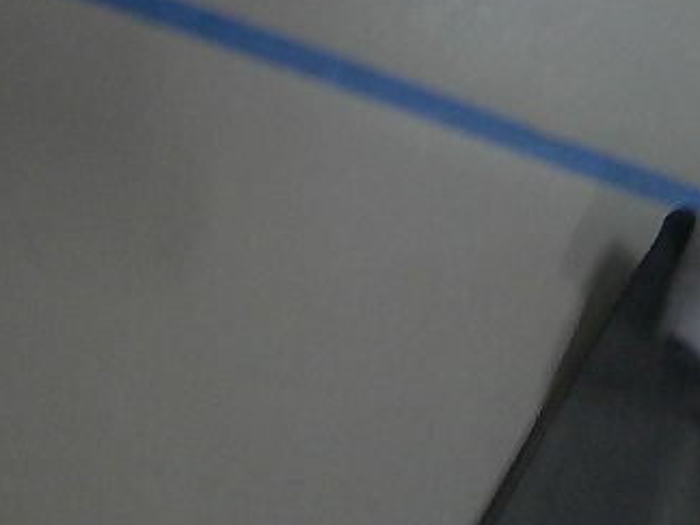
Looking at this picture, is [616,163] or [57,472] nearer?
[57,472]

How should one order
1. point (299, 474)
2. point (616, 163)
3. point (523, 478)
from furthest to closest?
point (616, 163) > point (523, 478) > point (299, 474)

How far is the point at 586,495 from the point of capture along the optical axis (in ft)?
1.00

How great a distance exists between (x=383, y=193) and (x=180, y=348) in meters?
0.07

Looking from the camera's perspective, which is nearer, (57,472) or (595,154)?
(57,472)

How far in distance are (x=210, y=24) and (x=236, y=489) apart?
0.12 meters

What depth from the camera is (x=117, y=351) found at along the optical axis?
0.26 metres

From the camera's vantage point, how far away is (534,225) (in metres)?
0.30

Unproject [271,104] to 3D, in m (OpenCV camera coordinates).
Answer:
(-0.022, -0.044, 0.278)

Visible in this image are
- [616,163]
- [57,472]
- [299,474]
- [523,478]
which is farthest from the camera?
[616,163]

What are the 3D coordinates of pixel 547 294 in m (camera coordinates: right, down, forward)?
(0.060, 0.010, 0.305)

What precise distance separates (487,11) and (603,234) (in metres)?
0.08

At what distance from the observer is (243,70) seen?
0.907 feet

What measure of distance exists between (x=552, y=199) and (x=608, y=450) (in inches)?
3.04

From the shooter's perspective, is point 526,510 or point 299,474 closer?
point 299,474

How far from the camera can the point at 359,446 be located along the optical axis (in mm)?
282

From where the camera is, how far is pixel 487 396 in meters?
0.30

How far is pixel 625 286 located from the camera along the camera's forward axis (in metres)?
0.32

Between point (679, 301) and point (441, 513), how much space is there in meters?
0.10

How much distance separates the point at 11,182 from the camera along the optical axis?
25.4 centimetres

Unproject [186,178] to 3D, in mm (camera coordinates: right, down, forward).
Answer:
(-44, -23, 269)

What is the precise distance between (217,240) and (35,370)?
0.182 feet

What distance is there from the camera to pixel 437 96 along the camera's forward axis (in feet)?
0.97
